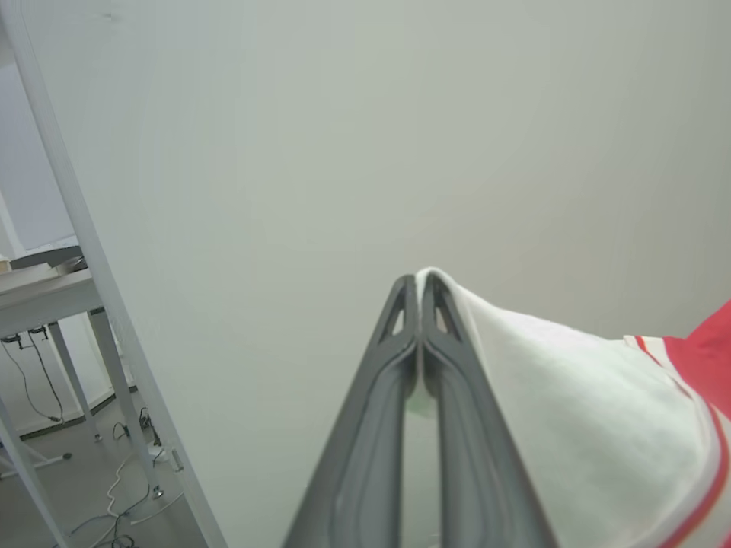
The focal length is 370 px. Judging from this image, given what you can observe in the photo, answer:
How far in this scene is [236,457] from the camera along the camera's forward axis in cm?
59.1

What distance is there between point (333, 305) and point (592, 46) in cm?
52.5

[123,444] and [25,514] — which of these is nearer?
[25,514]

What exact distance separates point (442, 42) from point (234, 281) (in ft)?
1.409

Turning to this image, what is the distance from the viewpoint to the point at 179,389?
0.569m

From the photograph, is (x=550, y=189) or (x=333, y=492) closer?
(x=333, y=492)

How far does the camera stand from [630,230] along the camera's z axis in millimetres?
546

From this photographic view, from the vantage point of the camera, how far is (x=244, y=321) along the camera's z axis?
553 millimetres

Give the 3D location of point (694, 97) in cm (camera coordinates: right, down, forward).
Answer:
(51.1, -27.6, 50.7)

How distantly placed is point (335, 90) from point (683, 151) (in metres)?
0.546

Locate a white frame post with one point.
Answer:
(80, 215)

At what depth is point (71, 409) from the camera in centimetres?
221.9

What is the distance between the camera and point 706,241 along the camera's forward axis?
55.4 cm

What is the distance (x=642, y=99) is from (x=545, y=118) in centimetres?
16.2

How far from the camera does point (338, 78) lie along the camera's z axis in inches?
18.28

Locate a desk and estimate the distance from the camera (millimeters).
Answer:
[1, 303], 647 millimeters

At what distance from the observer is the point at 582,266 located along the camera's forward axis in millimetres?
554

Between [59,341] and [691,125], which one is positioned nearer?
[691,125]

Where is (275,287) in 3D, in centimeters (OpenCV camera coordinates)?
(-12.7, 1.8, 54.5)
